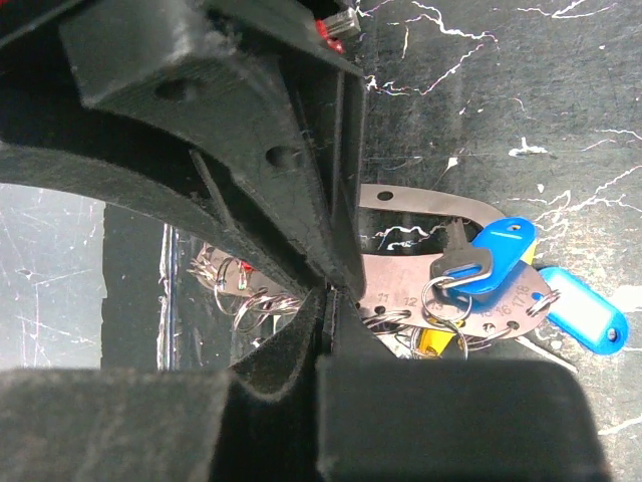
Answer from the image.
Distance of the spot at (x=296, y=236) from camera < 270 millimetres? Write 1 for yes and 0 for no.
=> 1
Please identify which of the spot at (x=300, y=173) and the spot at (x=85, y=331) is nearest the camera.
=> The spot at (x=300, y=173).
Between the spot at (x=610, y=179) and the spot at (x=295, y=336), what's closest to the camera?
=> The spot at (x=295, y=336).
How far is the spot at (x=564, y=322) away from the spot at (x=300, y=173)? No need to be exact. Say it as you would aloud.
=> One hundred thirty-eight millimetres.
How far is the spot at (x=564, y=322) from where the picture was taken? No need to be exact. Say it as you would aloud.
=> One hundred seventy-five millimetres.
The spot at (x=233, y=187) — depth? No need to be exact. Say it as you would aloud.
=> One hundred twenty millimetres.
